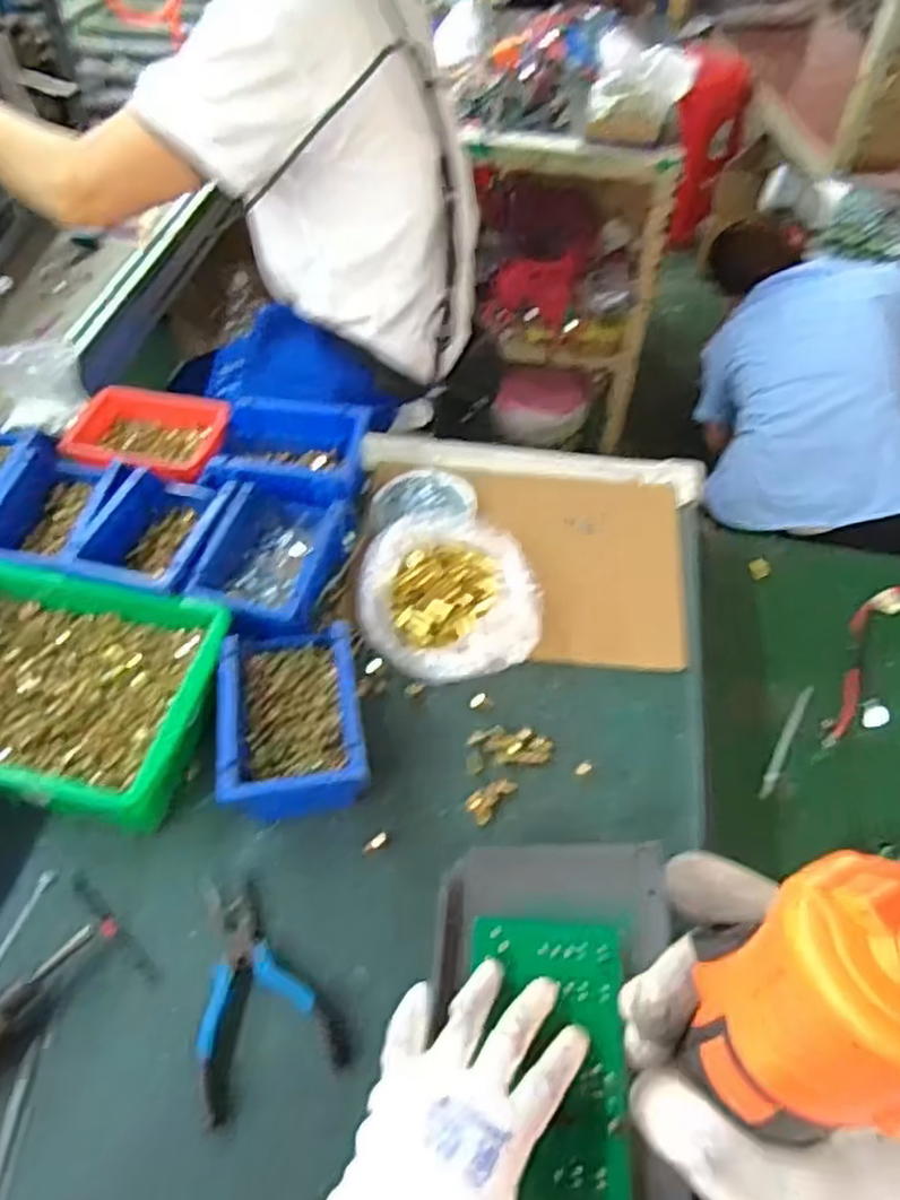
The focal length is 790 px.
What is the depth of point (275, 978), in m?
0.524
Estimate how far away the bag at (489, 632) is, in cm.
71.6
